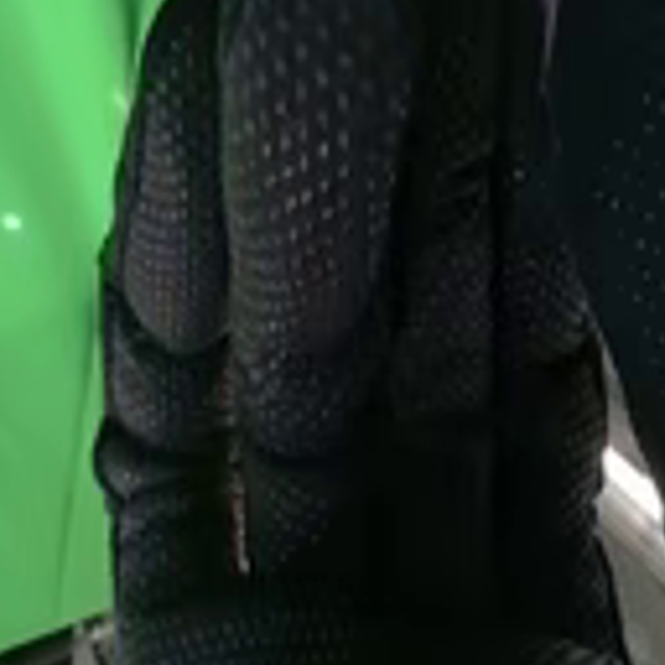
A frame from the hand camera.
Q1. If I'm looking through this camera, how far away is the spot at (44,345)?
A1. About 115.6 cm.

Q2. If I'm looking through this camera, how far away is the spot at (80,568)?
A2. About 131.5 cm.

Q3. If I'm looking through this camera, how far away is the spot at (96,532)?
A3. About 131.3 cm.

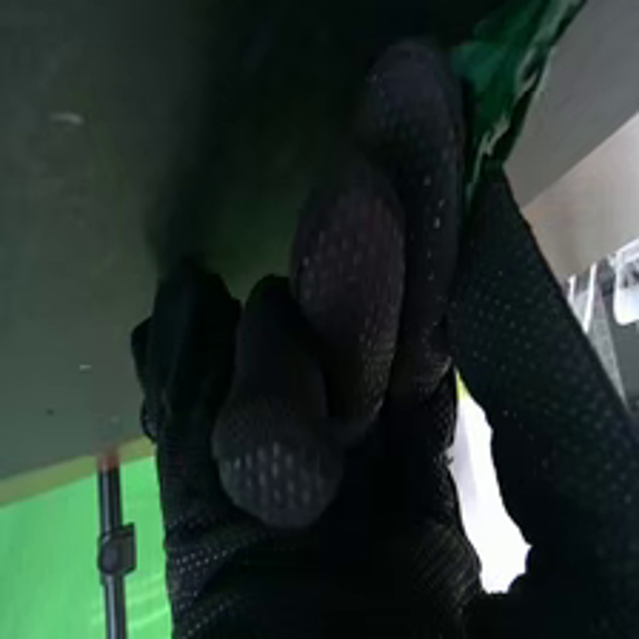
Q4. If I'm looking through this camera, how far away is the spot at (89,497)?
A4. About 99.4 cm.

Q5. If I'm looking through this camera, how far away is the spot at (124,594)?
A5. About 36.3 cm.

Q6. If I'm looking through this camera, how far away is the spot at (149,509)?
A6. About 105.1 cm.

